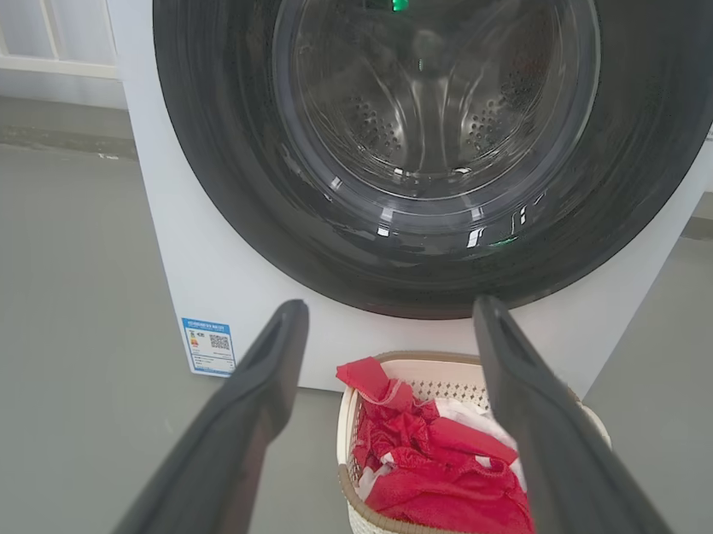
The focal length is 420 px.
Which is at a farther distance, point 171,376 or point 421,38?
point 171,376

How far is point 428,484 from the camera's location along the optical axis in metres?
0.469

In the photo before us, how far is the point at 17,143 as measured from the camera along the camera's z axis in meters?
1.414

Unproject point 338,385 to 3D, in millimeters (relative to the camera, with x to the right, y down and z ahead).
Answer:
(-24, 184, 641)

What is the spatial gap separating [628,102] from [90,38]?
1.532 meters

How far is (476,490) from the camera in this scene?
0.481 m

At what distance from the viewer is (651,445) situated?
2.014ft

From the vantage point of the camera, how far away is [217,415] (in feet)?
0.239

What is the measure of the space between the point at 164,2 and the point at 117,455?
1.821 feet

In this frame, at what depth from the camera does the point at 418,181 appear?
0.472 metres

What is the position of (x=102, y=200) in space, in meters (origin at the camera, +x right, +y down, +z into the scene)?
(-0.678, -0.177, 1.168)

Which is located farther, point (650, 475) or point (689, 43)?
point (650, 475)

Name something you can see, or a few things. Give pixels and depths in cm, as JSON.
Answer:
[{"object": "door", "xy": [219, 157], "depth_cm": 42.0}]

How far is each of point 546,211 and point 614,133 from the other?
9.4 cm

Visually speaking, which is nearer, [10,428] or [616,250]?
[616,250]

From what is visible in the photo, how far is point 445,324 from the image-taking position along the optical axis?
539 mm

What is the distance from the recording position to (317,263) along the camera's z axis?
47.1 centimetres

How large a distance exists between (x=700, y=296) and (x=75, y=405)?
1343 mm
